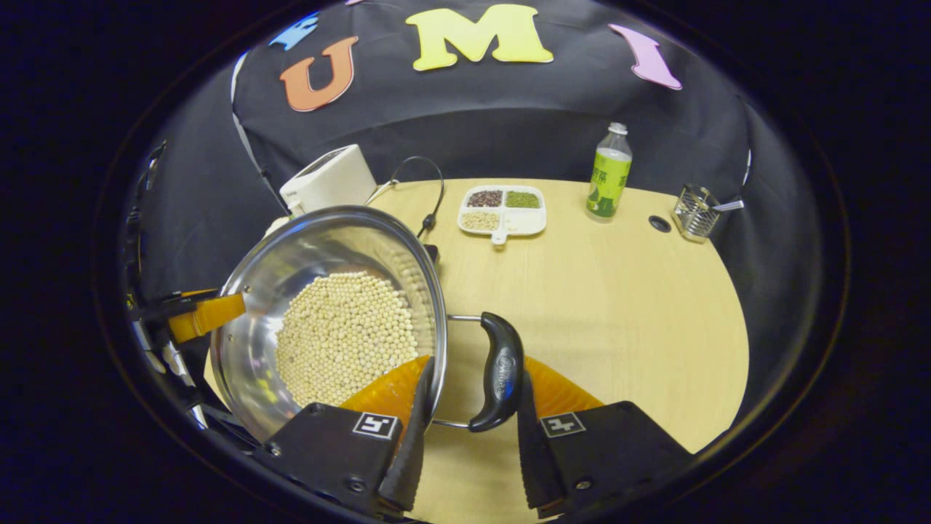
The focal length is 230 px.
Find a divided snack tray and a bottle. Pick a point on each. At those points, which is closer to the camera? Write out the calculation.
Divided snack tray: pixel (521, 220), depth ≈ 39.4 cm
Bottle: pixel (612, 153), depth ≈ 27.7 cm
Compare the depths: 27.7 < 39.4
Answer: bottle
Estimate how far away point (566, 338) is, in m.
0.263
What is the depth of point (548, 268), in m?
0.339
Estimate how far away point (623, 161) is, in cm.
27.5
